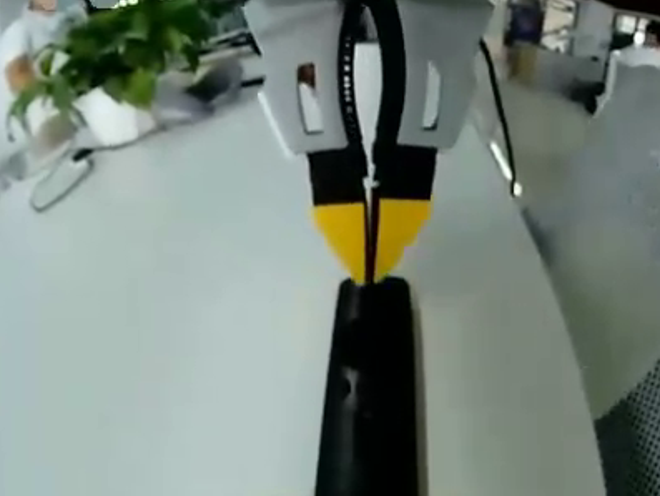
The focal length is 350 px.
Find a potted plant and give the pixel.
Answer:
(110, 57)

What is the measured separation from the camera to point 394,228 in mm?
150

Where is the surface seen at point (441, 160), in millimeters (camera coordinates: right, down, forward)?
(101, -86, 316)

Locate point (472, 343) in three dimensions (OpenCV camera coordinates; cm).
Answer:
(7.1, 4.6, 16.0)

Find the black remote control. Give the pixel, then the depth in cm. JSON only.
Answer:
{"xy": [368, 450], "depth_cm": 11.6}

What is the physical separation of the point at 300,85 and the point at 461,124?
63 millimetres

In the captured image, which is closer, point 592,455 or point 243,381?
point 592,455

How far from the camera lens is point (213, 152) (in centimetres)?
40.6

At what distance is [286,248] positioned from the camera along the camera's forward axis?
23.5 centimetres

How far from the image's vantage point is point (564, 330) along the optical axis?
0.517 feet

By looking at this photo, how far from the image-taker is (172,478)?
12.3 centimetres

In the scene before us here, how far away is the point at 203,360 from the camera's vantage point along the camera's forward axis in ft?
0.565

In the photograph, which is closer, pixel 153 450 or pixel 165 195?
pixel 153 450

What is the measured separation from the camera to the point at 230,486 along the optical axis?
0.390 feet

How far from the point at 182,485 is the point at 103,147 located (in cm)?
66.5

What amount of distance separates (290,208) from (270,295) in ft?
0.298

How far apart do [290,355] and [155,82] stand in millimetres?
525

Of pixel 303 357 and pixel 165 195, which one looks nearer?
pixel 303 357

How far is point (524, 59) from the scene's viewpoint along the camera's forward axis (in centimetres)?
242.2
